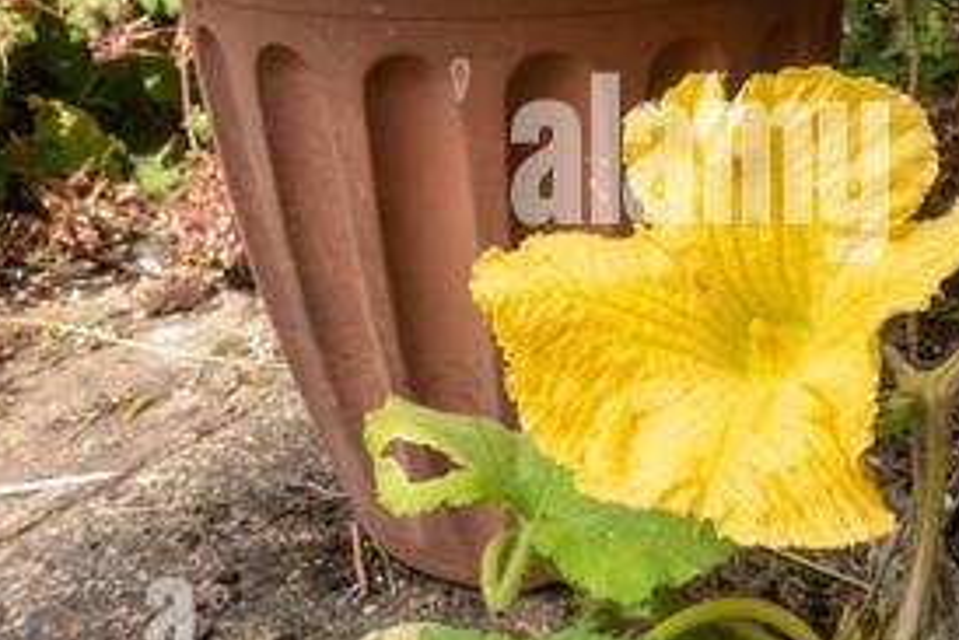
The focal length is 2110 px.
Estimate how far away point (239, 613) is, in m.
0.94
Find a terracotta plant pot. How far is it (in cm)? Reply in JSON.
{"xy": [442, 43], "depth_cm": 80.3}
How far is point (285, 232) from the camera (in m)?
0.88
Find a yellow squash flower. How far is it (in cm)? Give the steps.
Position in the image: (733, 306)
Opposite edges: (603, 498), (883, 85)
Size in pixels = √((883 − 603)² + (498 − 85)²) = 499 px
Actual size ≈ 15.3 cm
Distance = focal length × actual size / size in pixels = 2110 × 15.3 / 499 = 64.7 cm
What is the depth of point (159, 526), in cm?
102.8
